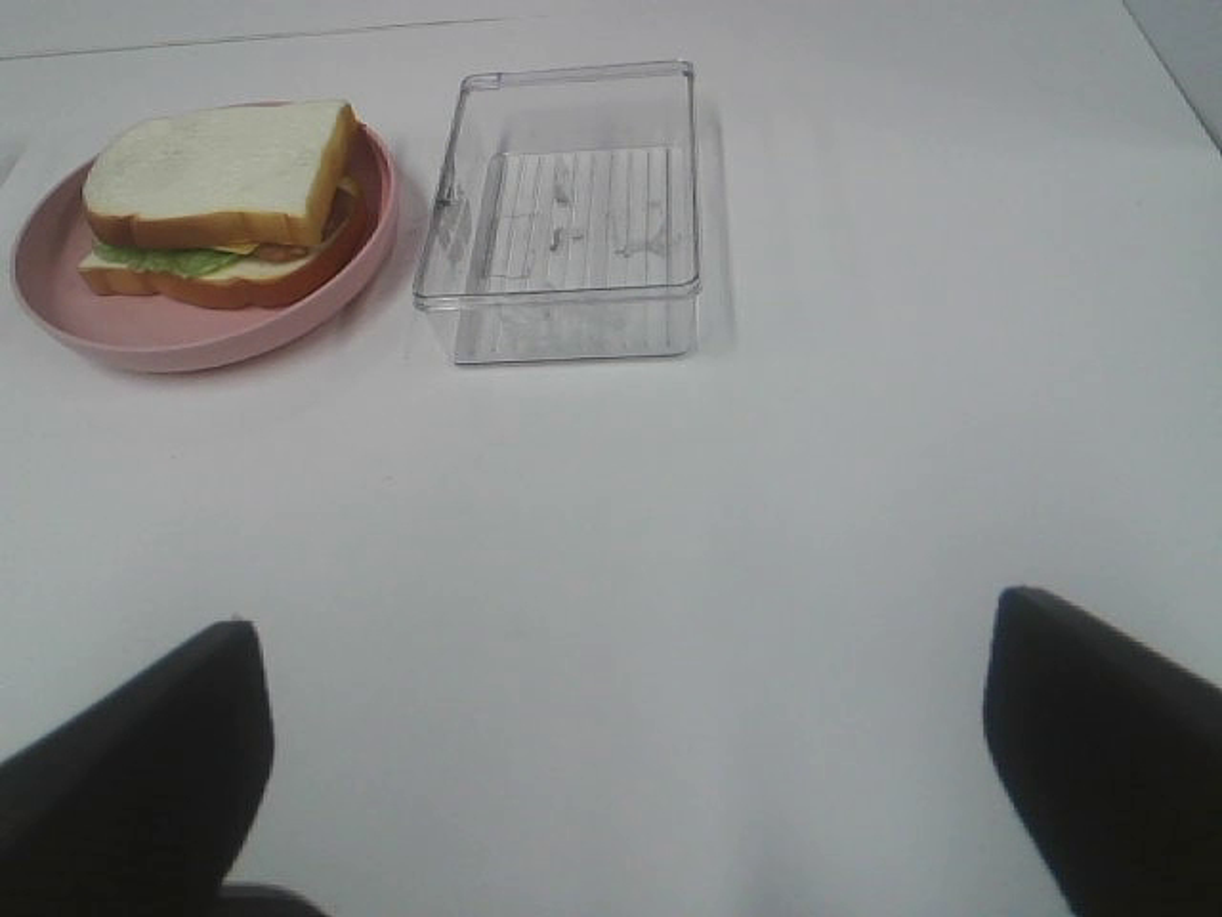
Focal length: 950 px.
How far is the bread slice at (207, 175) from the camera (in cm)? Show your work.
True size: about 13.7 cm
Edges: (86, 177), (342, 173)
Size in pixels = sqrt((342 - 86)^2 + (177 - 173)^2) = 256 px
Depth = focal length * true size / size in pixels = 950 * 13.7 / 256 = 50.8 cm
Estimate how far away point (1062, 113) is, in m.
0.545
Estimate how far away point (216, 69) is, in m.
0.664
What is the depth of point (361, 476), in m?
0.430
